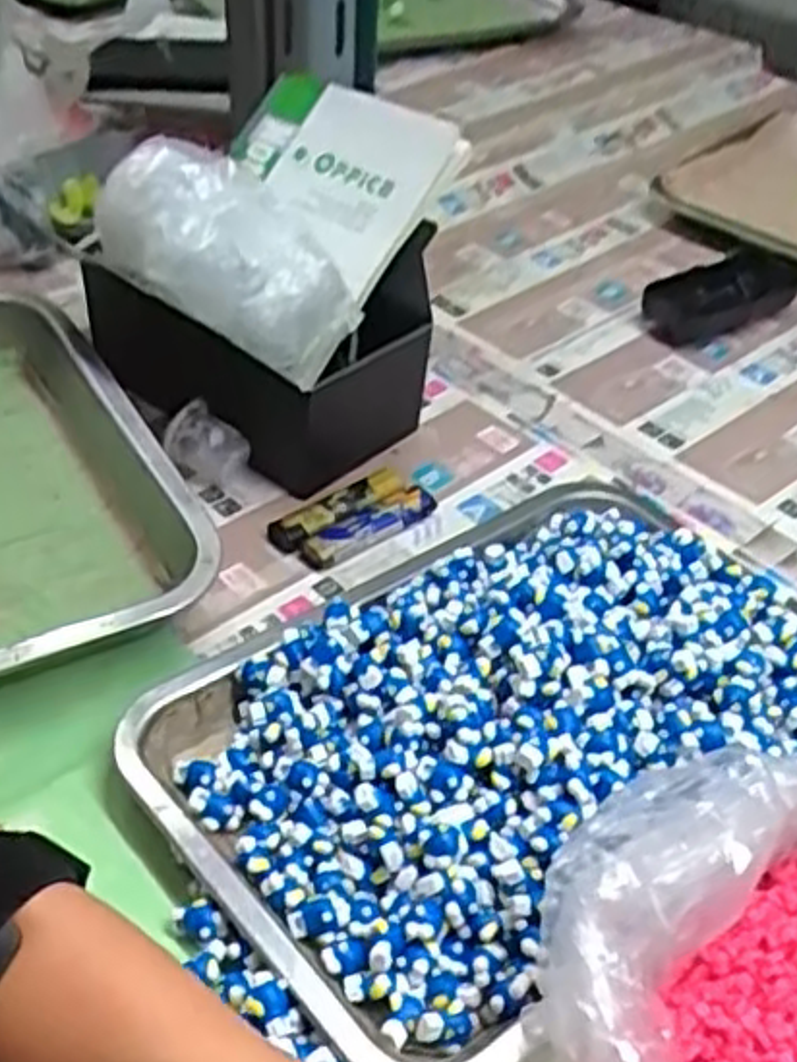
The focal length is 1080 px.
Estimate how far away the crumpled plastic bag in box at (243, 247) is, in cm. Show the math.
Endpoints: (108, 175), (355, 330)
Actual size ≈ 15.4 cm
Apparent size = √((355 − 108)² + (330 − 175)²) = 292 px
Depth = focal length × actual size ÷ apparent size = 1080 × 15.4 ÷ 292 = 57.0 cm
